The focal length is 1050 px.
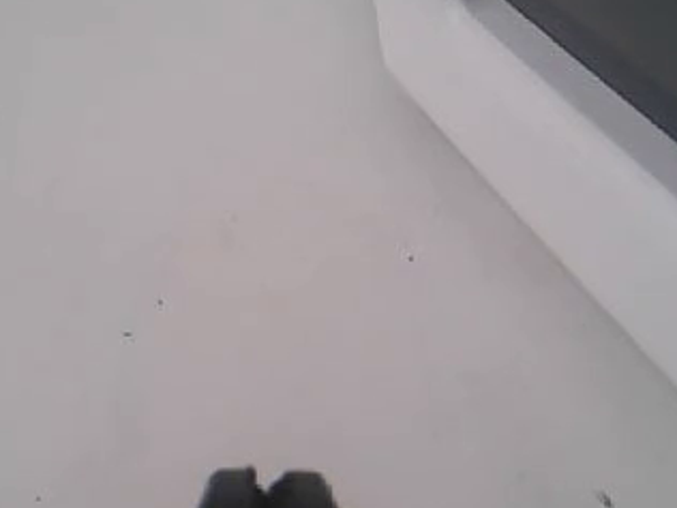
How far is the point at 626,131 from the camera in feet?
0.85

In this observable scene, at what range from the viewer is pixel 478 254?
0.33 m

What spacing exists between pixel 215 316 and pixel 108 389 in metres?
0.04

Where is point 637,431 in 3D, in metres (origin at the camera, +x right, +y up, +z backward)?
(0.075, -0.045, -0.273)

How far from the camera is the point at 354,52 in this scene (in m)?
0.42

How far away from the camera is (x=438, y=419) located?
283 millimetres

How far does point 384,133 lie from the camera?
380mm

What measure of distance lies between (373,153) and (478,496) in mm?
146

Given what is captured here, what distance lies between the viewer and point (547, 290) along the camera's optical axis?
31.3cm

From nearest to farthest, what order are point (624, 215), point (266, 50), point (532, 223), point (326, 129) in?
1. point (624, 215)
2. point (532, 223)
3. point (326, 129)
4. point (266, 50)

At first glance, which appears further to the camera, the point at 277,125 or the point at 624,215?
the point at 277,125

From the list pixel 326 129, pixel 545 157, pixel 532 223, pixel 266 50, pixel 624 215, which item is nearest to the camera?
pixel 624 215

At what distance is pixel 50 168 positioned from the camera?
0.39 m

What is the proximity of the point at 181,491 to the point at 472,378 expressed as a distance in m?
0.09

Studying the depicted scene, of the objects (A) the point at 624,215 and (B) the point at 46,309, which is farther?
(B) the point at 46,309

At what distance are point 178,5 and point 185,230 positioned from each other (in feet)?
0.51

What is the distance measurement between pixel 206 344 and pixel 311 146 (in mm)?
97

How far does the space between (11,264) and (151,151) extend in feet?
0.23

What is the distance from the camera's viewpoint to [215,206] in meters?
0.36

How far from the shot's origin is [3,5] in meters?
0.50

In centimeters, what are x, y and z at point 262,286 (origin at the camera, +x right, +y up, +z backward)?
(-2.4, -1.0, -33.1)

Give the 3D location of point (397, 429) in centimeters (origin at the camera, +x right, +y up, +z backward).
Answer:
(1.6, -4.7, -28.3)
